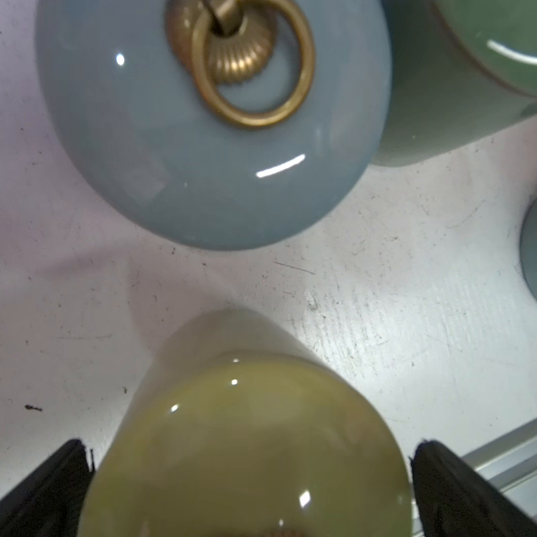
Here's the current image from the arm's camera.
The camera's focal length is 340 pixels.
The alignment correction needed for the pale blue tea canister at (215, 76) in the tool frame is one centimetre left and nine centimetres up.
